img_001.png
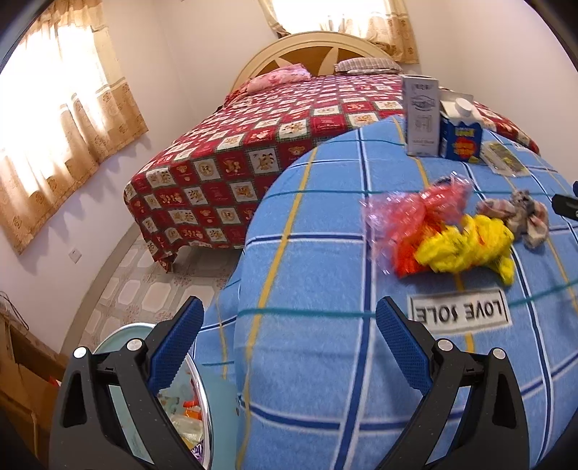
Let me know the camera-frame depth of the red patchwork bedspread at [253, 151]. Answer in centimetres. 58.9 cm
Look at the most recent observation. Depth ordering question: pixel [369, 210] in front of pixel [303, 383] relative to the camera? nope
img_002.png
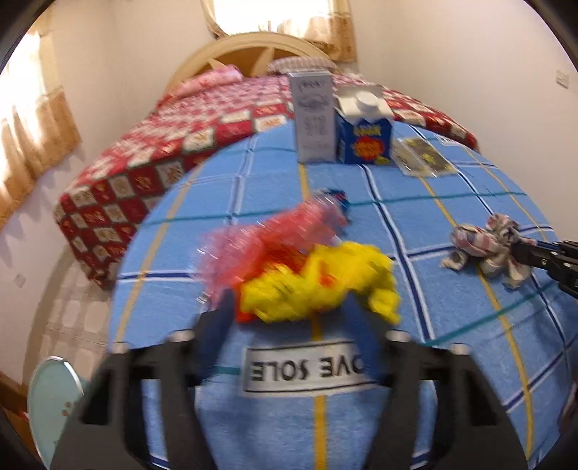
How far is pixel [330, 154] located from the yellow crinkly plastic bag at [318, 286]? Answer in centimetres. 22.8 cm
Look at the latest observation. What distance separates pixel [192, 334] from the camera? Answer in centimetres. 7.3 cm
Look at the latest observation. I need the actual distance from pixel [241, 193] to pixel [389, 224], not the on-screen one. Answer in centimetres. 16.7 cm
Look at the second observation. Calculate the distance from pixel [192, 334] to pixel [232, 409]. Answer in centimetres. 7.2 cm
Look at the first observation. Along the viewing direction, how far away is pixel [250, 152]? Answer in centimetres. 59.3 cm
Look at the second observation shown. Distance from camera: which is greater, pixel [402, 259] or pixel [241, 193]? pixel [241, 193]
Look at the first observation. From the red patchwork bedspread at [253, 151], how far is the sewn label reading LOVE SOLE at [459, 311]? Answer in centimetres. 59.8 cm
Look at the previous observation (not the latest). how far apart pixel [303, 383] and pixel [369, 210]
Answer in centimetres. 14.1 cm
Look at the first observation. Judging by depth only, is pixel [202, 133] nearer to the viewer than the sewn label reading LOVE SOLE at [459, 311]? nope
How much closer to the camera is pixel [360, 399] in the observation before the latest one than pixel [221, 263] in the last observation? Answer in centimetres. 4.9 cm
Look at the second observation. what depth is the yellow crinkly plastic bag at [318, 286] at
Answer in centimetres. 12.0 cm
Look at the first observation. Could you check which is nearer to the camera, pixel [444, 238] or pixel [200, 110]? pixel [444, 238]
